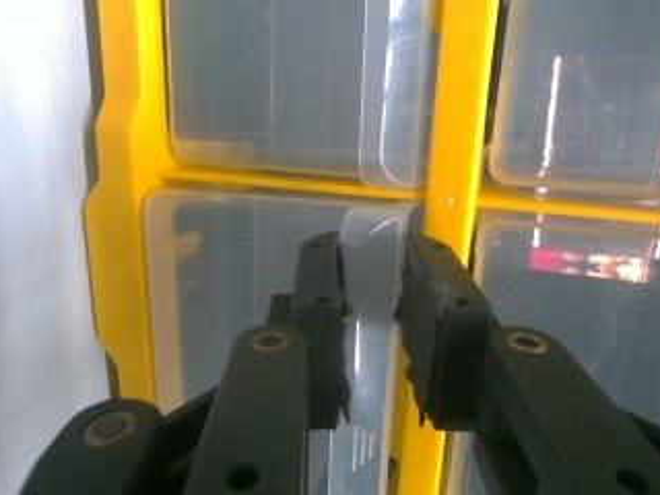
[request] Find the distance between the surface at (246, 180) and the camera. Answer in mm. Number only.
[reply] 132
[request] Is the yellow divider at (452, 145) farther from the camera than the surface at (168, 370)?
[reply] no
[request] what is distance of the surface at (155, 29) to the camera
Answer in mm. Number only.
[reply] 130
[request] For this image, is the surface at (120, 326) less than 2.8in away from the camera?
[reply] no
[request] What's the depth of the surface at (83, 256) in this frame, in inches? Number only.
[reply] 5.8
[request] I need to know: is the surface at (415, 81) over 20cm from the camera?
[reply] no
